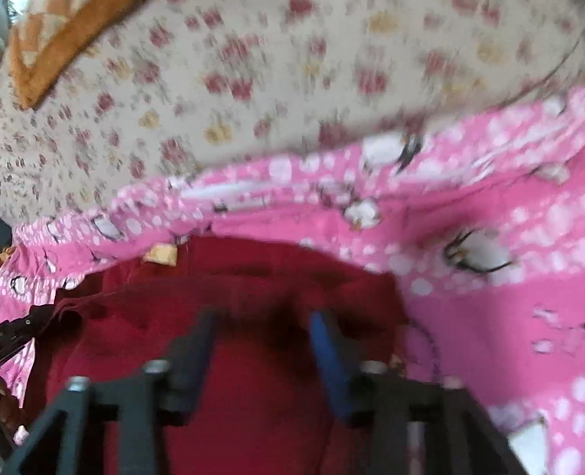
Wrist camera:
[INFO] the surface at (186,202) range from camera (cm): 24.1
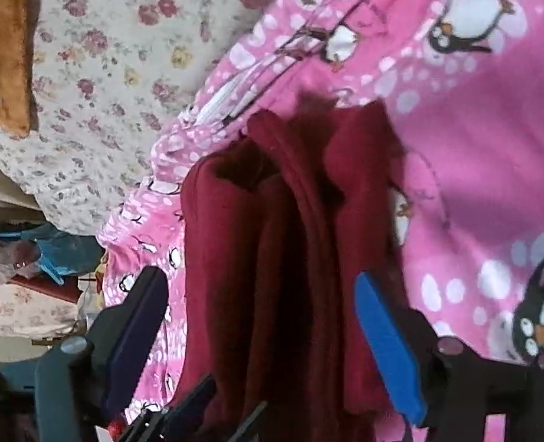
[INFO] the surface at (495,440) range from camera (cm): 9.8
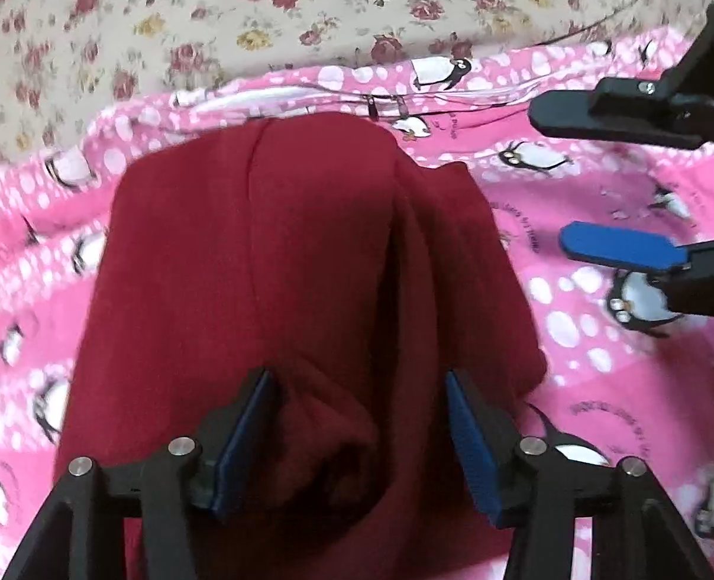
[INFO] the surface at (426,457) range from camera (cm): 10.6
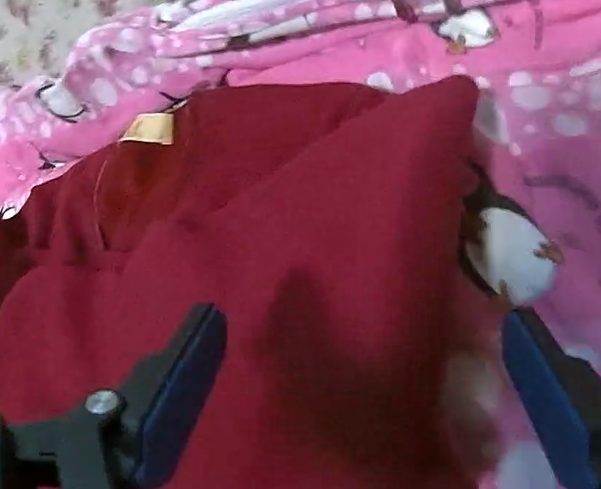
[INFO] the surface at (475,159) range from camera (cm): 16.2
